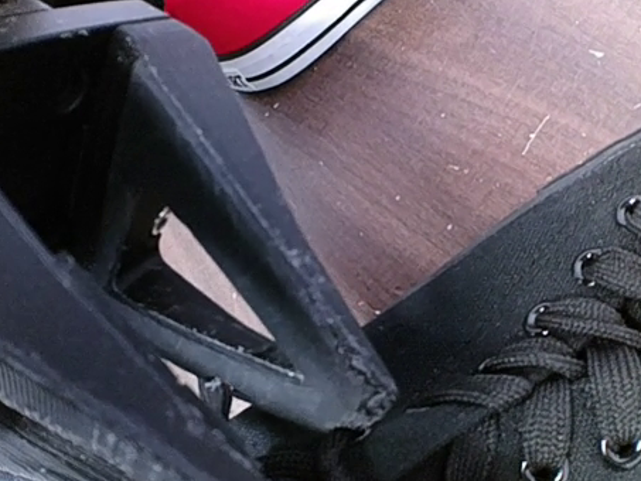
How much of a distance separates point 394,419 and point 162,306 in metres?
0.052

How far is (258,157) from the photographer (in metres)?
0.078

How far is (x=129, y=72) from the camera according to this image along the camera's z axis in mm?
68

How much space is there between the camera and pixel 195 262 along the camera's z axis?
198mm

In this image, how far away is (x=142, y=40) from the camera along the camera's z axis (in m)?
0.069

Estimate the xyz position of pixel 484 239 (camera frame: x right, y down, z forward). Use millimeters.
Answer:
(42, 0, 117)

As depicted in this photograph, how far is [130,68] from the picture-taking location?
0.068 meters

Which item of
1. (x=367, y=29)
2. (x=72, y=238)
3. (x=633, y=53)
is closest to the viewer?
(x=72, y=238)

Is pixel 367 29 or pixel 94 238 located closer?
pixel 94 238

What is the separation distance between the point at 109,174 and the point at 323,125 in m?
0.127

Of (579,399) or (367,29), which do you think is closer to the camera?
(579,399)

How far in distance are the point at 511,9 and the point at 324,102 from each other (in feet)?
0.294

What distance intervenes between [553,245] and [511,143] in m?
0.062

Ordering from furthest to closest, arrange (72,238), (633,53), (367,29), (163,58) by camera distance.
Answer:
1. (367,29)
2. (633,53)
3. (72,238)
4. (163,58)

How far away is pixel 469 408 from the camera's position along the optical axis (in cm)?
8.1

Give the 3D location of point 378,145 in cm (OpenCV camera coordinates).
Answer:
(2.2, -3.6, 17.8)

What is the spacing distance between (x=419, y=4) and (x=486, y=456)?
0.187 meters

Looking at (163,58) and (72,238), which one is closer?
(163,58)

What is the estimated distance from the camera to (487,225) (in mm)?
148

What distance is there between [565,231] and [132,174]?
0.093 meters

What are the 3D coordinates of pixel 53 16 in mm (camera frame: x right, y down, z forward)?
(-42, -36, 62)

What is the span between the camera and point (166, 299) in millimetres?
98

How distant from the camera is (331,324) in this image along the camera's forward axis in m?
0.074
